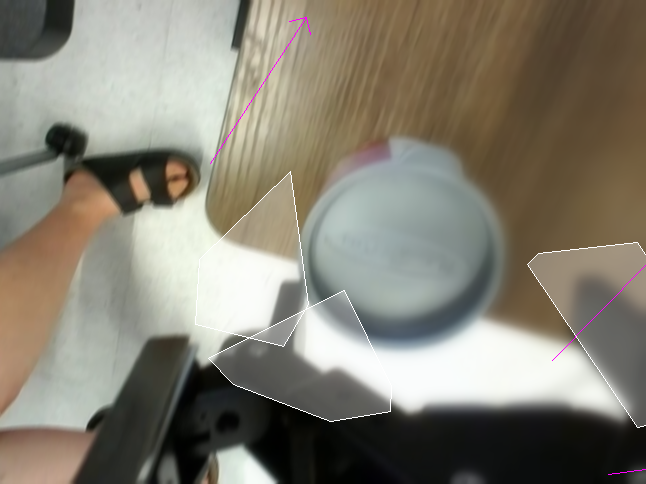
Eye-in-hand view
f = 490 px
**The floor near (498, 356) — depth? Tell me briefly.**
Close to 948 mm.

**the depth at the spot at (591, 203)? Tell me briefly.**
It's roughly 201 mm from the lens.

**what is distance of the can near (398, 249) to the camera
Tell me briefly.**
Its depth is about 147 mm.

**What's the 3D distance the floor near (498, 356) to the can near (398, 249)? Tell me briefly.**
Approximately 892 mm.

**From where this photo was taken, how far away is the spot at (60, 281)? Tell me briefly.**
714 mm from the camera.

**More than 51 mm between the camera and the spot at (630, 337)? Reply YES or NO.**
YES

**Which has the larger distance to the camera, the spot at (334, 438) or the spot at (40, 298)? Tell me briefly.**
Probably the spot at (40, 298).

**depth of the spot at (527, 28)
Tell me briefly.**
182 mm.

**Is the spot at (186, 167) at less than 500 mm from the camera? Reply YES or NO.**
NO

